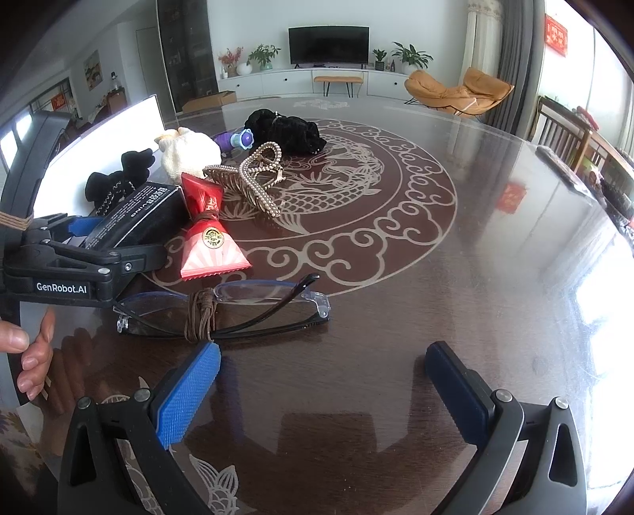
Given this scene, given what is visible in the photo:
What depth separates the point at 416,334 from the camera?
0.403 feet

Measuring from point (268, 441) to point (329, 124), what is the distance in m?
0.38

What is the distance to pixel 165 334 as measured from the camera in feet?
0.41

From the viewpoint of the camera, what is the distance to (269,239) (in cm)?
16.9

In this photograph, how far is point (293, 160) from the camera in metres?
0.24

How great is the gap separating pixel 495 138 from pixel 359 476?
568 mm

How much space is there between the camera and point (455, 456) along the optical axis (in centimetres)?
8.0

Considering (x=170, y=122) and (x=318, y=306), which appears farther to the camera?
(x=170, y=122)

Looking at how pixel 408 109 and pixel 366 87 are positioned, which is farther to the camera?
pixel 366 87

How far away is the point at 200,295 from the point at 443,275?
0.496 feet

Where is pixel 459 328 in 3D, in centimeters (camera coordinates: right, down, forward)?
(8.1, 3.2, 12.3)

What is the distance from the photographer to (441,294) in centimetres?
13.8

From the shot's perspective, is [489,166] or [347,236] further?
[489,166]

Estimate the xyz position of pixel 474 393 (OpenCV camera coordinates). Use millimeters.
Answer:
(53, 42, 65)

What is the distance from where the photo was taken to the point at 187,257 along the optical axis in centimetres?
12.9

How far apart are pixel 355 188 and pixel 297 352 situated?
14.9 cm

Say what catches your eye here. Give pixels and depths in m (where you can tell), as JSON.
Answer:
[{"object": "glasses", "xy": [222, 309]}, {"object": "bare table", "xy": [476, 238], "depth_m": 0.168}]

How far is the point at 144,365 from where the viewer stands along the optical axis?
11.0cm
